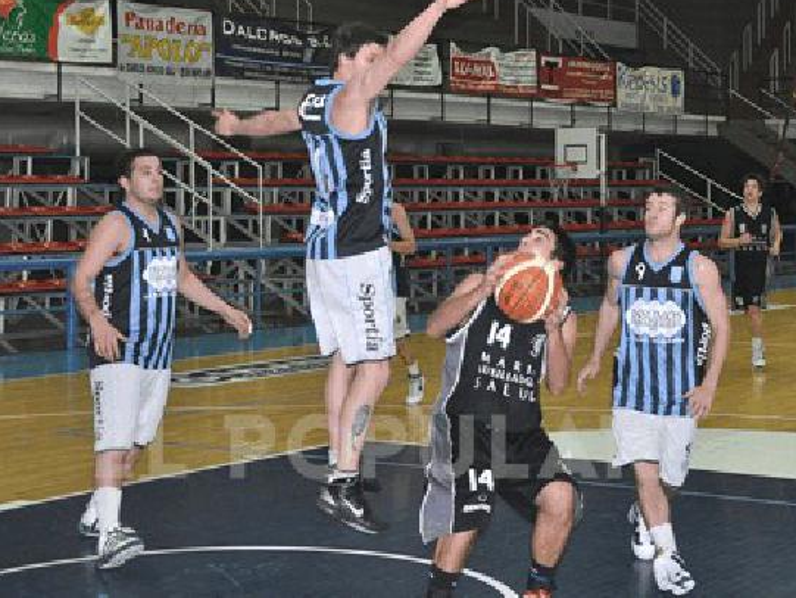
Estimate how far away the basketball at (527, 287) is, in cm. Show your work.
Opposite edges: (527, 253), (527, 323)
Real size ≈ 24.0 cm
Size in the image = 323 - 253 = 70 px
Focal length ≈ 1630 px
Distance = focal length × real size / size in the image = 1630 × 24.0 / 70 = 558.9 cm
